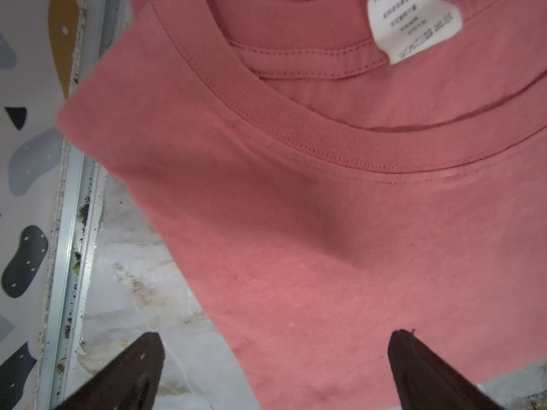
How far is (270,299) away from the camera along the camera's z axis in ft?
0.447

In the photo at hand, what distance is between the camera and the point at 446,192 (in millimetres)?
118

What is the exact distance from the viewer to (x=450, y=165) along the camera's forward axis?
0.114 meters

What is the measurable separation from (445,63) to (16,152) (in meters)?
0.227

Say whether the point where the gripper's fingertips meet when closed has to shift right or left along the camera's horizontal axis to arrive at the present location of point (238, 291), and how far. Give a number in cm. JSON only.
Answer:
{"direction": "left", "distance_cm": 2.3}

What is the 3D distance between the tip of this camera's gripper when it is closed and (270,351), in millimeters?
60

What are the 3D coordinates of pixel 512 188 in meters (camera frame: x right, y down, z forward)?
(0.125, -0.008, 0.117)

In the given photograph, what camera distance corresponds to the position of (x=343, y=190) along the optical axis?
121 mm

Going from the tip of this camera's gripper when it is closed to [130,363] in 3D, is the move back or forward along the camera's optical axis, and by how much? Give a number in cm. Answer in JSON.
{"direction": "back", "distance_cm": 2.1}

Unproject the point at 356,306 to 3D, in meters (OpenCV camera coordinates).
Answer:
(0.050, 0.057, 0.135)

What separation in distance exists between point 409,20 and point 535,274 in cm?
14.9

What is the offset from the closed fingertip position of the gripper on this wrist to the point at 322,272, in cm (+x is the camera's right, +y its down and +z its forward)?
(2.6, -1.6, 3.8)

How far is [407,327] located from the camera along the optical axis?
5.40 inches

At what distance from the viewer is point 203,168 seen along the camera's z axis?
4.83 inches

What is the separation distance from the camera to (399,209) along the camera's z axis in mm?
121

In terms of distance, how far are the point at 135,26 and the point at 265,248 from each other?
11.8 centimetres

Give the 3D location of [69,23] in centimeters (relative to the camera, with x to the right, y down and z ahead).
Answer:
(-10.2, -8.6, 12.0)

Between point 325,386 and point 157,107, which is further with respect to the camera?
point 325,386

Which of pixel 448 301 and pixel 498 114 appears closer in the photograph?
pixel 498 114

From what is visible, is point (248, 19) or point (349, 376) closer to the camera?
point (248, 19)

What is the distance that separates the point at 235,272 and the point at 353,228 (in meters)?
0.071

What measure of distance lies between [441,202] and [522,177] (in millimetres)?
41

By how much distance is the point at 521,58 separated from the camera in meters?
0.104

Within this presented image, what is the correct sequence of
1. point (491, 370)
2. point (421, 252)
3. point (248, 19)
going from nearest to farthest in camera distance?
1. point (248, 19)
2. point (421, 252)
3. point (491, 370)

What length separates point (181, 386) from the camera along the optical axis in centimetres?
15.1

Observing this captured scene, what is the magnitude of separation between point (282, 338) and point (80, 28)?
19.2cm

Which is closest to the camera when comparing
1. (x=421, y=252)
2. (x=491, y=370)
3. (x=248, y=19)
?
(x=248, y=19)
